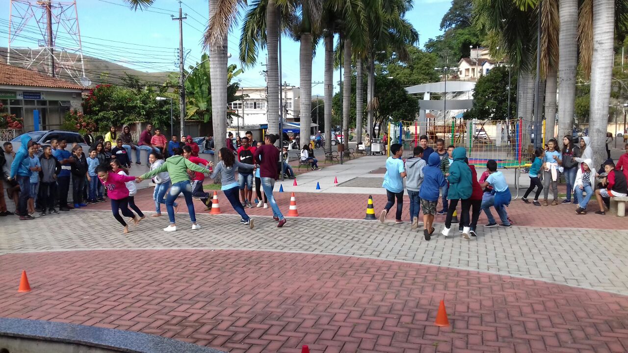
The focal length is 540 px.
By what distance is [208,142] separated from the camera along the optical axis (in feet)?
100

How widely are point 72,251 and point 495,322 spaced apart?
691 centimetres

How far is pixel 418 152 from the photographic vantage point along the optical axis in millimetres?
10180

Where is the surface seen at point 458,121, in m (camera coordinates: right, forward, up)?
(12.76, 47.91, 4.87)

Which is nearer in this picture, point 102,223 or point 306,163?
point 102,223

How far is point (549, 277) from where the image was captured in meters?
7.30

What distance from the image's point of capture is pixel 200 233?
10383mm

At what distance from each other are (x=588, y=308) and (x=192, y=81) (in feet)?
134

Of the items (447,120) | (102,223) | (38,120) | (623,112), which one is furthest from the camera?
(623,112)

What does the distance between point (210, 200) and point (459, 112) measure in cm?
4990

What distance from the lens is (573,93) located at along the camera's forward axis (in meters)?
15.7

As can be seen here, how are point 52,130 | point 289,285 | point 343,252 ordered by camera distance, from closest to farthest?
point 289,285 → point 343,252 → point 52,130

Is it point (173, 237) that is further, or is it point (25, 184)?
point (25, 184)

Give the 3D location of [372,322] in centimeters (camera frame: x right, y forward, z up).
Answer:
(62, 570, -154)

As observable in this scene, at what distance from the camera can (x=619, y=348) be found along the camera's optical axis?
196 inches

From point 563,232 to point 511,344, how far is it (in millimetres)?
5905

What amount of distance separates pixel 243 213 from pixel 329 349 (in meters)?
5.83

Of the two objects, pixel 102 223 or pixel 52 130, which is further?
pixel 52 130

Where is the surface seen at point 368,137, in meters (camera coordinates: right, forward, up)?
(3.90, 39.06, 2.81)

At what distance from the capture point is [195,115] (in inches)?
1822

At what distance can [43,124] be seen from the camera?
34.5 meters

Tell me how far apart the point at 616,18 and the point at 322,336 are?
661 inches

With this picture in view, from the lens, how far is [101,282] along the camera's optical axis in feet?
23.7
